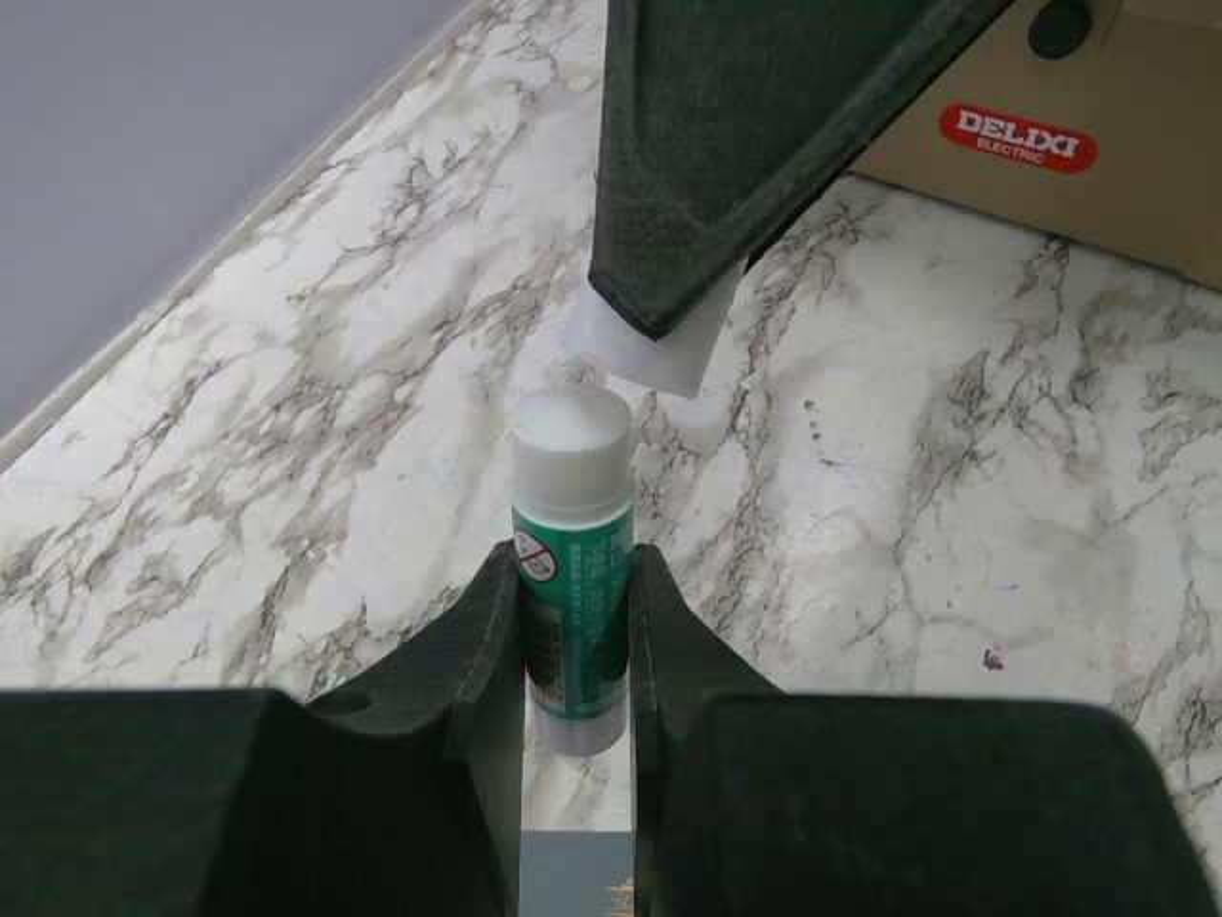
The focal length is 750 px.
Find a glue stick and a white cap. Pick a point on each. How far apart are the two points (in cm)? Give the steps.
Glue stick: at (575, 495), depth ≈ 10.8 cm
White cap: at (569, 428), depth ≈ 10.6 cm
Gap across the image ≈ 1.0 cm
Depth gap = 10.8 - 10.6 = 0.2 cm
Distance = sqrt(gap across the image^2 + depth gap^2) = sqrt(1.0^2 + 0.2^2) = 1.0 cm
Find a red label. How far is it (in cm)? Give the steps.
Position in the image: (1066, 151)
Edge pixels: (940, 119), (1095, 158)
Apparent span = sqrt((1095 - 940)^2 + (158 - 119)^2) = 160 px
Actual span ≈ 7.9 cm
Depth = focal length * actual span / apparent span = 750 * 7.9 / 160 = 37.0 cm
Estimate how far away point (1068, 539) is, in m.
0.353
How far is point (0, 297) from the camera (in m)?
0.482
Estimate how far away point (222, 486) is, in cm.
45.4
